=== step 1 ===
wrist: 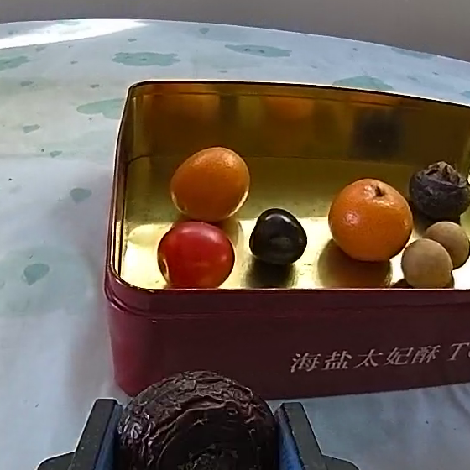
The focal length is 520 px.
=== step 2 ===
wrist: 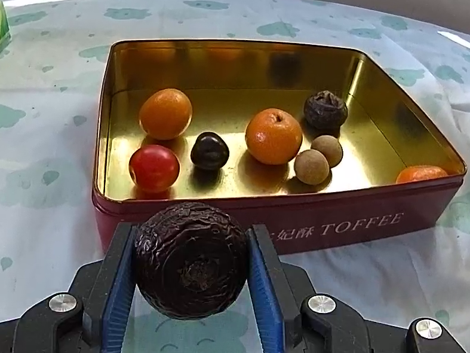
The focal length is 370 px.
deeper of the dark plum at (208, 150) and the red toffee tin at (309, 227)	dark plum
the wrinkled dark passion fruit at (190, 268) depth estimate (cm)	10.1
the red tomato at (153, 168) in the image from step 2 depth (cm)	21.7
